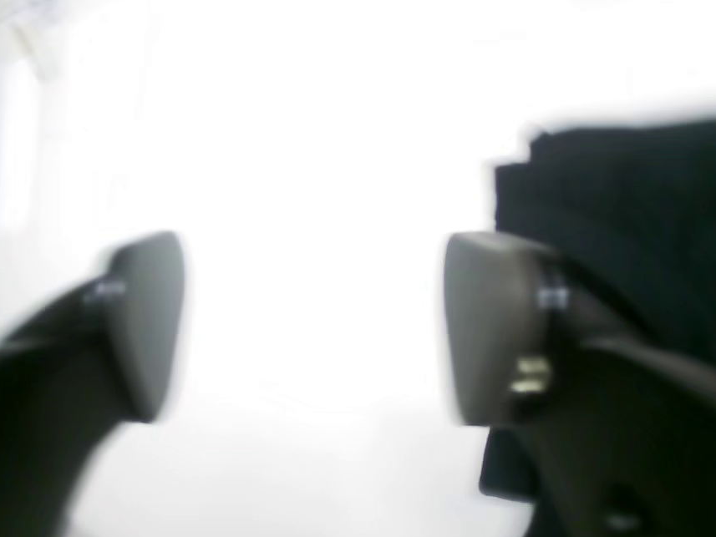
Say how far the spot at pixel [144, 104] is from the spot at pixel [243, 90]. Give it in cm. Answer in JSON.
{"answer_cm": 15.2}
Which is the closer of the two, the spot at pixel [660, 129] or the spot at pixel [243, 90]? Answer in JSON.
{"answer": "spot at pixel [660, 129]"}
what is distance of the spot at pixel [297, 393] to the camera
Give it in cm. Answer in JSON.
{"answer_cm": 31.5}
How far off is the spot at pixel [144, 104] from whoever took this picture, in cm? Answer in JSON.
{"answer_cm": 44.1}
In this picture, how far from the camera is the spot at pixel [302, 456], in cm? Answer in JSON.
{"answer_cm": 31.0}
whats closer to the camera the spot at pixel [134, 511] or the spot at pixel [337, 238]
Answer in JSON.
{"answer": "spot at pixel [337, 238]"}
